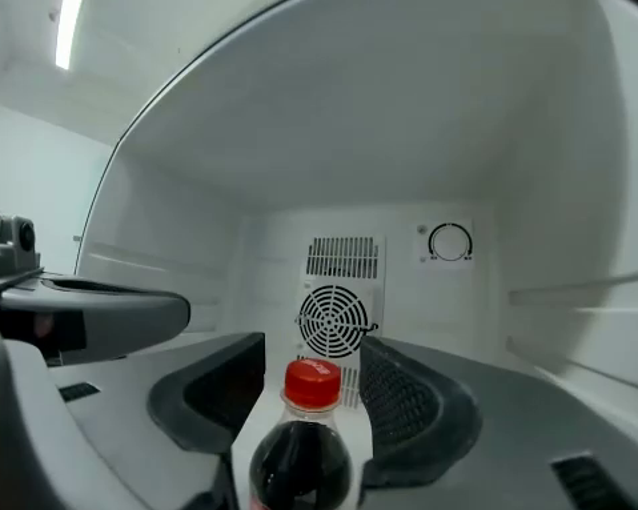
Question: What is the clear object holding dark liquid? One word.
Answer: Bottle

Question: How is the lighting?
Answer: Fairly bright, with soft shadows

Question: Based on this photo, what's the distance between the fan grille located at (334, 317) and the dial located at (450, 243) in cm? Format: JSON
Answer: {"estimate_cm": 15}

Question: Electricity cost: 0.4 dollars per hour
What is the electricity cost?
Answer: 0.4 dollars per hour

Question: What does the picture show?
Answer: A robotic gripper is at a dark drink bottle inside a white, fridge-like compartment with a vent at the back.

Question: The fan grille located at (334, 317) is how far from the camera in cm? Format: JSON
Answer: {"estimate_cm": 23}

